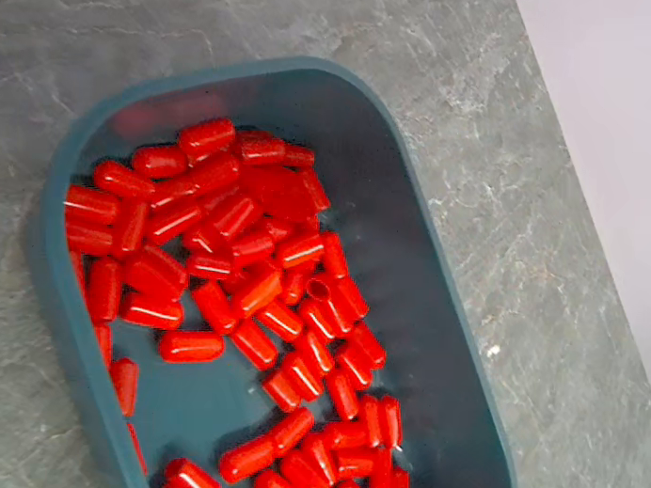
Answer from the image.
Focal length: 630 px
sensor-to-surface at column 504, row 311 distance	43.2cm.
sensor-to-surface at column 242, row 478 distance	28.7cm.
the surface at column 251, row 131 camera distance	30.7cm.
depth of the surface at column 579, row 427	46.1cm.
